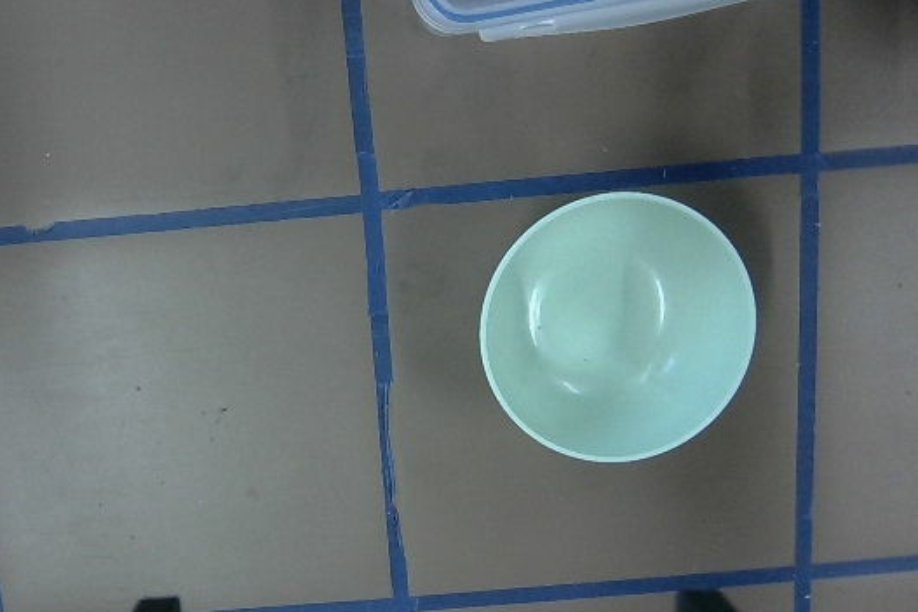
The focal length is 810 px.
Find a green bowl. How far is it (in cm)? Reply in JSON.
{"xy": [617, 325], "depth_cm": 45.0}
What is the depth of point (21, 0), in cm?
42.8
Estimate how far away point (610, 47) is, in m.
0.43
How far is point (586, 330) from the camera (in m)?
0.45
